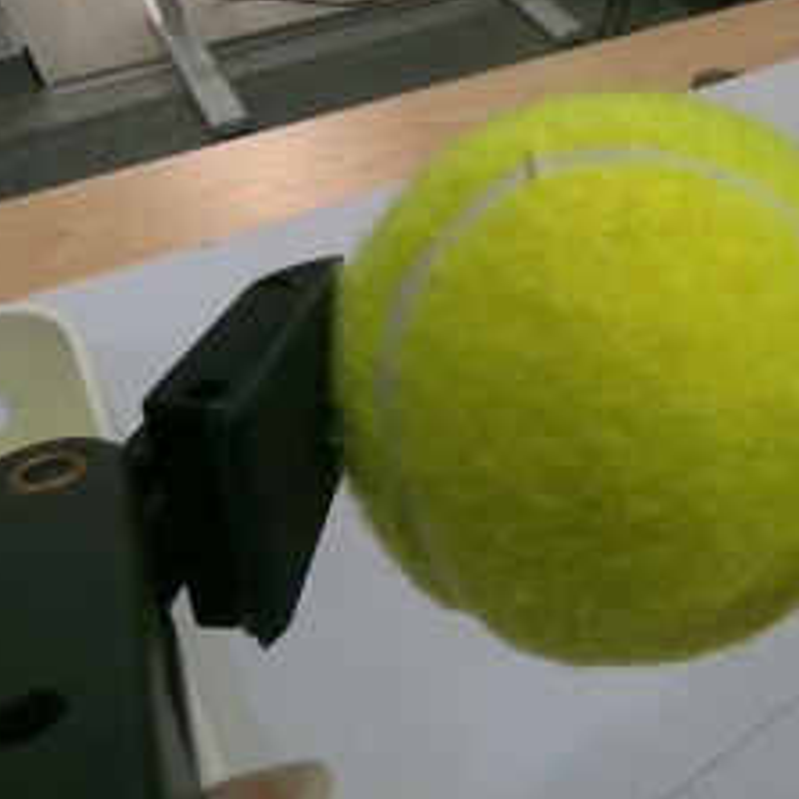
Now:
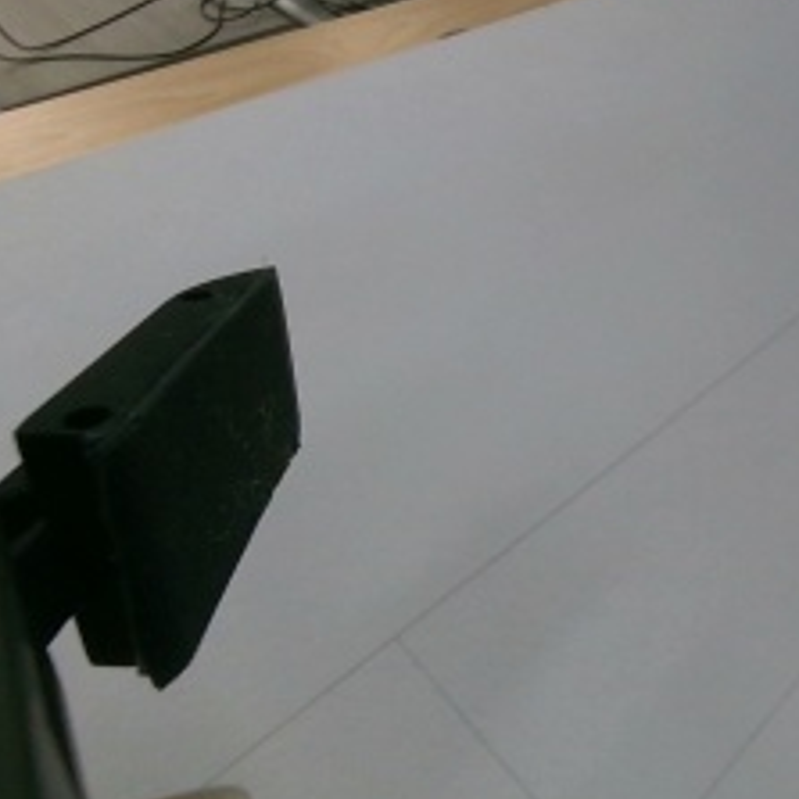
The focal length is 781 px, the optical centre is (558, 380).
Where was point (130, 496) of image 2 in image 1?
on the gripper
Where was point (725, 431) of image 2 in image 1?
out of view
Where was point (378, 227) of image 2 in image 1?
hidden
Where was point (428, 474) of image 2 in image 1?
hidden
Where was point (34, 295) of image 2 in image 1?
hidden
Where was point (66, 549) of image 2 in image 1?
on the gripper
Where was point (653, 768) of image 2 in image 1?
out of view
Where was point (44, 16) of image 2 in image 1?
out of view
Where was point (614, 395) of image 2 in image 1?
out of view
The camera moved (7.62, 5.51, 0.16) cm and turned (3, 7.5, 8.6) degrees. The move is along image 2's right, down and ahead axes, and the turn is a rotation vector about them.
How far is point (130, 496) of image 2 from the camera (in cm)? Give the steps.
Match in image 1: it moves with the camera, so can't triangulate
Depth by eye: about 6.7 cm
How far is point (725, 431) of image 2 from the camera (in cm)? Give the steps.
Match in image 1: out of view, so can't triangulate
Depth by eye: about 30.3 cm
